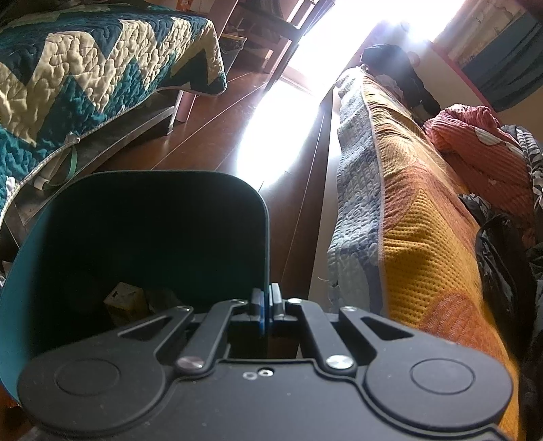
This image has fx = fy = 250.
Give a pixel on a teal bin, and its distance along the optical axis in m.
143,210, 0.205 m
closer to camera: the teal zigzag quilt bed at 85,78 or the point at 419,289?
the point at 419,289
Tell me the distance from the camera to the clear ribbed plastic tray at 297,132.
not in view
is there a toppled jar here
no
